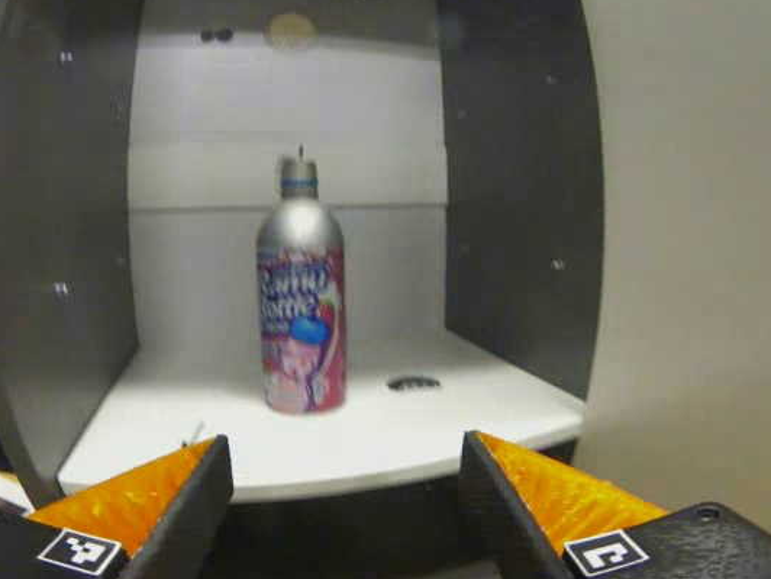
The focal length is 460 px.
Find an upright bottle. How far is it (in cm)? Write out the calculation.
Location: (302, 289)
Opposite edges: (256, 282), (343, 279)
Apparent span = √((343 − 256)² + (282 − 279)²) = 87 px
True span ≈ 5.7 cm
Depth = focal length × true span / apparent span = 460 × 5.7 / 87 = 30.1 cm
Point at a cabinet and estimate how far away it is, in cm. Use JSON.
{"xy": [47, 192], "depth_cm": 22.9}
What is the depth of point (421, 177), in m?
0.503
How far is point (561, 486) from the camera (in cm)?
10.0
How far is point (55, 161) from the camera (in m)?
0.241
